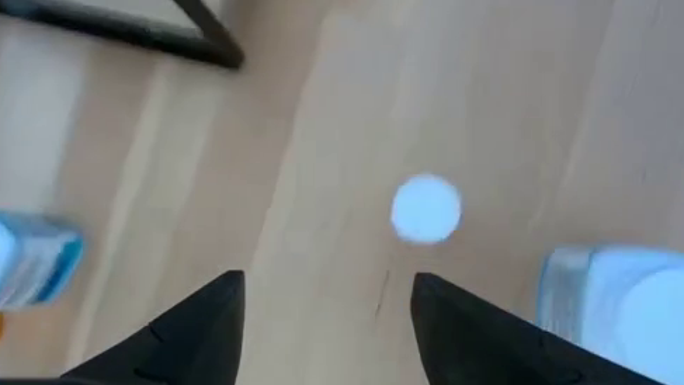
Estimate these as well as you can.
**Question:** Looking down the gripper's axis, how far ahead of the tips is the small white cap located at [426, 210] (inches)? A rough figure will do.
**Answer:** approx. 3 inches

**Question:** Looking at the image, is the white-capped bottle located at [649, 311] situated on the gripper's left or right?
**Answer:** right

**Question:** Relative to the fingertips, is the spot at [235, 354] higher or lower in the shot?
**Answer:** lower

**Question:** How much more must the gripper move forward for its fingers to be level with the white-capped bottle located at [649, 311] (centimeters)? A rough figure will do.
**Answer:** approx. 3 centimeters

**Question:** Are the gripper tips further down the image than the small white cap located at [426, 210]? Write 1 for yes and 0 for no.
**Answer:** 1

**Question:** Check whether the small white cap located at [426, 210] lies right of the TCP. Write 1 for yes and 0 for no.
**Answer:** 1

